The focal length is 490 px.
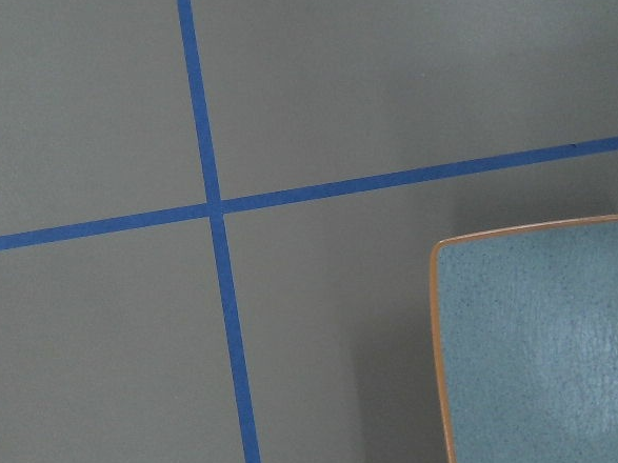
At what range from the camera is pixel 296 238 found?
0.352 metres

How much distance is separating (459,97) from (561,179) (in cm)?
9.7

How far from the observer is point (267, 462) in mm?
328

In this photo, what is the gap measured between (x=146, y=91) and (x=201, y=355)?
198mm

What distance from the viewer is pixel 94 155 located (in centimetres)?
35.5

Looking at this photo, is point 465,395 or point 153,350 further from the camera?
point 153,350

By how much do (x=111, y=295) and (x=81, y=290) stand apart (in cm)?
2.1

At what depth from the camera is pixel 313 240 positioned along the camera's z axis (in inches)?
13.87

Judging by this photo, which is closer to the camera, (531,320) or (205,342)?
(531,320)

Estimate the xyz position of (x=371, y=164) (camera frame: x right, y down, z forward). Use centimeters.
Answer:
(4.6, -4.9, 36.2)

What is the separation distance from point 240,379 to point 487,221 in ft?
0.693

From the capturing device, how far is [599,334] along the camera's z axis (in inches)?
11.65

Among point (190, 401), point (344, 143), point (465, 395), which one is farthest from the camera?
point (344, 143)

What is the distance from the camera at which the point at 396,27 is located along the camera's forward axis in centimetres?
37.9

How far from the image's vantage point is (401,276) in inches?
13.80

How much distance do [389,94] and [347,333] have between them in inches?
7.10

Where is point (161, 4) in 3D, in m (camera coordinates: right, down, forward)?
(-0.112, -0.173, 0.375)

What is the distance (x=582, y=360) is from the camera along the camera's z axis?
292mm

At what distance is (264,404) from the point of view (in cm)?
33.4

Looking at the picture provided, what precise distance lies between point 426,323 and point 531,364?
0.247 ft

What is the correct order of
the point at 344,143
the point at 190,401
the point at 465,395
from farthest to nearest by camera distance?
the point at 344,143
the point at 190,401
the point at 465,395

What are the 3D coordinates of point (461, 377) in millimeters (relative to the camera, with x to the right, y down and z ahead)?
(90, 86, 286)

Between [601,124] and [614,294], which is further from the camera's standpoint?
[601,124]
